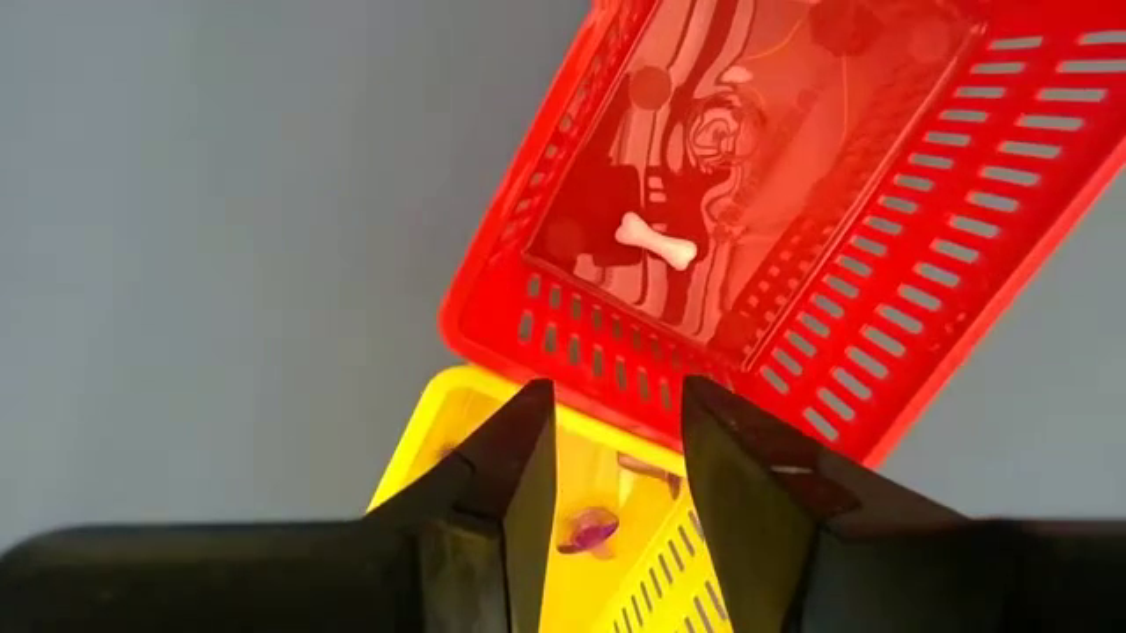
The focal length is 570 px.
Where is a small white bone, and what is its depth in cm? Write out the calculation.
Position in the image: (674, 248)
Opposite edges: (622, 225), (691, 260)
Size in the image = sqrt((691 - 622)**2 + (260 - 225)**2) = 77 px
Actual size ~ 2.4 cm
Distance = focal length * actual size / size in the image = 570 * 2.4 / 77 = 17.8 cm
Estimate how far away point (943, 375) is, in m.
0.136
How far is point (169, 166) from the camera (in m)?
0.167
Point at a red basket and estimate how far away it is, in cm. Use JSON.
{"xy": [870, 143], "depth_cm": 17.1}
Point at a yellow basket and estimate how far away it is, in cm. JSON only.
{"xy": [646, 589], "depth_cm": 20.6}
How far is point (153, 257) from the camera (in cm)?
17.5
